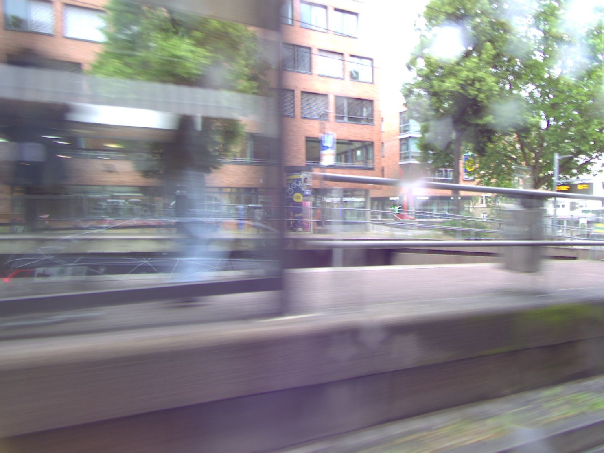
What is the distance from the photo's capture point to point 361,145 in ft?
114

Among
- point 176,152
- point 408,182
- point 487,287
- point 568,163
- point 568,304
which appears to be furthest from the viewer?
point 408,182

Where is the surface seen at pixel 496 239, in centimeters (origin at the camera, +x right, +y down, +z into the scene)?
(185, 11, 367)

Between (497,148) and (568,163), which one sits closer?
(568,163)

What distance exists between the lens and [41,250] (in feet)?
7.59

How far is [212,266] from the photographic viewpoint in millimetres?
2741

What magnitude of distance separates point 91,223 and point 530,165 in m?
29.3

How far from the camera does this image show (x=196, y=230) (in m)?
2.97

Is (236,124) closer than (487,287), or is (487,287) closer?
(236,124)

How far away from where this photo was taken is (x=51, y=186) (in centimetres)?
233

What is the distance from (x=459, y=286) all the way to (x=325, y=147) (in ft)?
32.4

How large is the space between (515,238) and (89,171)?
330cm

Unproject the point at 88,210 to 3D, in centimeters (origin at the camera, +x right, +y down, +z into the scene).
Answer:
(-115, -9, 227)

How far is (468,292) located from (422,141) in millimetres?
22043

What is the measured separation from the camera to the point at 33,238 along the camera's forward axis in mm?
2309

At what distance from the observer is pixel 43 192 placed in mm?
2316

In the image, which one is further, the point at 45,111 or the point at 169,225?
the point at 169,225

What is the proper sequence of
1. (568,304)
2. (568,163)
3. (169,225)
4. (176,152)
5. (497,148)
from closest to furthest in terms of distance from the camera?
(176,152)
(169,225)
(568,304)
(568,163)
(497,148)

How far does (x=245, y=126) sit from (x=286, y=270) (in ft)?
2.89

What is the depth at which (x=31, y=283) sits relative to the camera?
2.28 metres

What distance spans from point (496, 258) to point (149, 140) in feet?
10.0

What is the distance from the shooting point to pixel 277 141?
2.49 m

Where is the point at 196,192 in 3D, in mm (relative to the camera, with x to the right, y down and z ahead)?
(-755, -237, 2971)
